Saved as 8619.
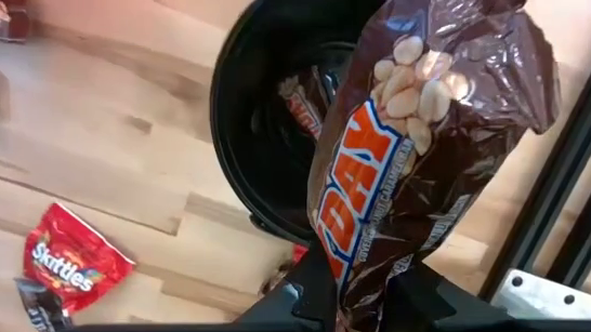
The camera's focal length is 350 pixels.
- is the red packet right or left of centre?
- Left
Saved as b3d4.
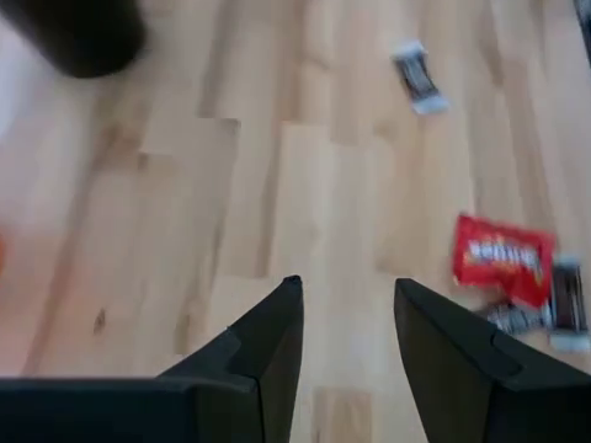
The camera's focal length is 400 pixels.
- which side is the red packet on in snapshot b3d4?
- Right
